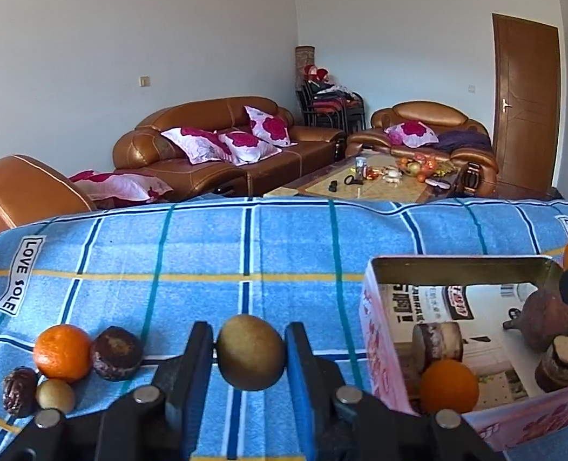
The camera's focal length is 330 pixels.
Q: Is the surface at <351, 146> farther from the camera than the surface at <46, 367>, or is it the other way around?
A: surface at <351, 146>
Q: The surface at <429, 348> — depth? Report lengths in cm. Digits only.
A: 18.5
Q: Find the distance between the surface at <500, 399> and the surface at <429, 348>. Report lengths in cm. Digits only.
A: 7.1
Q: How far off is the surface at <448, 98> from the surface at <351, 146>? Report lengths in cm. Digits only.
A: 156.6
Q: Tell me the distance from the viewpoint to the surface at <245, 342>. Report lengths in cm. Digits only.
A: 10.5
